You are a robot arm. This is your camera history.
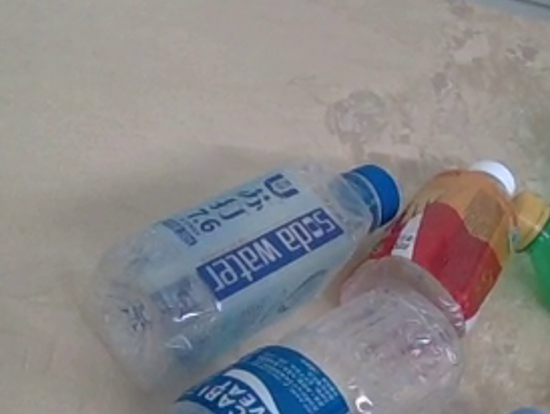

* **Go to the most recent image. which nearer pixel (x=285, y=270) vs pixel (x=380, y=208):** pixel (x=285, y=270)
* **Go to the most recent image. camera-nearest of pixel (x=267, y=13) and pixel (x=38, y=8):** pixel (x=38, y=8)
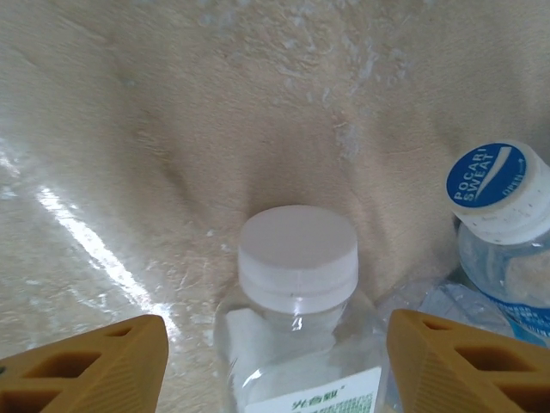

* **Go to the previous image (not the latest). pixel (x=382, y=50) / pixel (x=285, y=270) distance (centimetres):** 25.7
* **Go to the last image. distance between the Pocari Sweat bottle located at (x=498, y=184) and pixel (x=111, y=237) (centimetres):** 13.0
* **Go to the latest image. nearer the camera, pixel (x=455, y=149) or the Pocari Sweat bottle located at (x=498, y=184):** Pocari Sweat bottle located at (x=498, y=184)
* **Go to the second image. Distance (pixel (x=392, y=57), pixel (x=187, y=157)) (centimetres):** 8.0
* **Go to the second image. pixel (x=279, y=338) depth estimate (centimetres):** 11.0
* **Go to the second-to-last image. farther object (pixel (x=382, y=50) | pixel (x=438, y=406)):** pixel (x=382, y=50)
